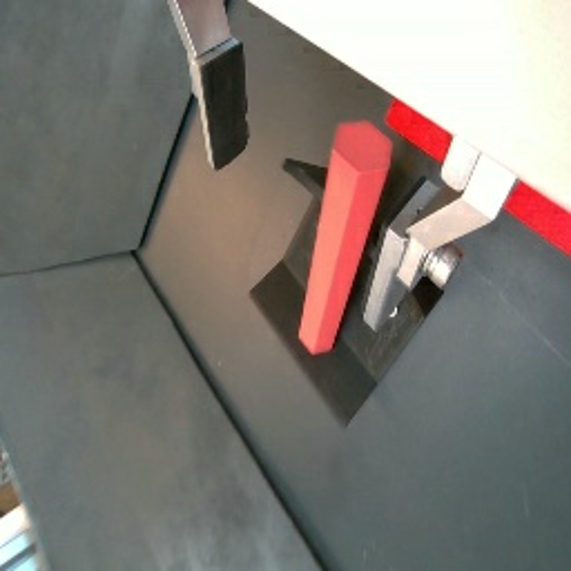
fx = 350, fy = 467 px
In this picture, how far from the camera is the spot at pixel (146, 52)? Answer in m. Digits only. 0.35
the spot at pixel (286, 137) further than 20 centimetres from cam Yes.
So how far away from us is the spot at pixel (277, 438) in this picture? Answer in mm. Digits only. 360
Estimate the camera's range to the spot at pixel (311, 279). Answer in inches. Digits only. 10
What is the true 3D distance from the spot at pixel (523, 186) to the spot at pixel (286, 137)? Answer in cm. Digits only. 19
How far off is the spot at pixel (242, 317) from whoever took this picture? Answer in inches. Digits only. 15
